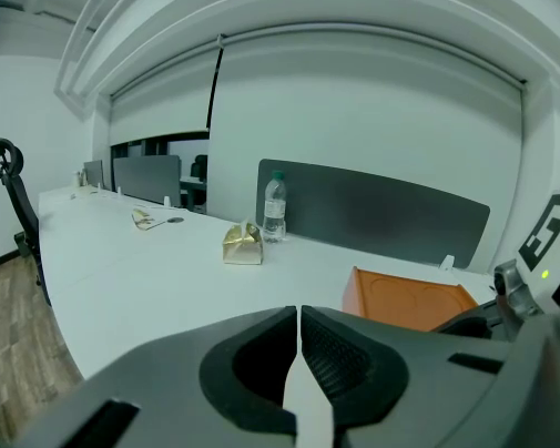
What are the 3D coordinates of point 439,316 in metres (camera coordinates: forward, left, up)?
(0.173, -0.243, -0.147)

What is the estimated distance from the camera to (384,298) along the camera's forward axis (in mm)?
220

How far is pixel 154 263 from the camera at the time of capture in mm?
360

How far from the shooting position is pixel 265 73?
685 mm

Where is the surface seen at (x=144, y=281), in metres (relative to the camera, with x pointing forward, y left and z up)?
(0.300, 0.288, -0.119)

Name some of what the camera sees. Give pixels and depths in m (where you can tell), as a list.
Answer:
- white bench (160, 268): 0.345 m
- small gold pack (243, 245): 0.391 m
- clear bottle (273, 210)

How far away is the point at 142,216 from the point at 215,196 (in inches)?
17.13

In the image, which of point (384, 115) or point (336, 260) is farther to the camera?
point (384, 115)

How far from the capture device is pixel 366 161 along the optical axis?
0.640 metres

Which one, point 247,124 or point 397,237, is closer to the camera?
point 397,237

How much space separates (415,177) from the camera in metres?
0.576

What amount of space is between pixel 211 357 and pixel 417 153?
0.857 meters

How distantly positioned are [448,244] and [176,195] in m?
1.090

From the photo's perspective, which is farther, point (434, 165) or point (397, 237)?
point (434, 165)

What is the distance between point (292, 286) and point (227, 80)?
1078 mm

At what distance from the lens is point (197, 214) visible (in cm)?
71.9

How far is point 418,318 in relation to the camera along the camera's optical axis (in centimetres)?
17.6

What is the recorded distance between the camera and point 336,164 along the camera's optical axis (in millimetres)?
692
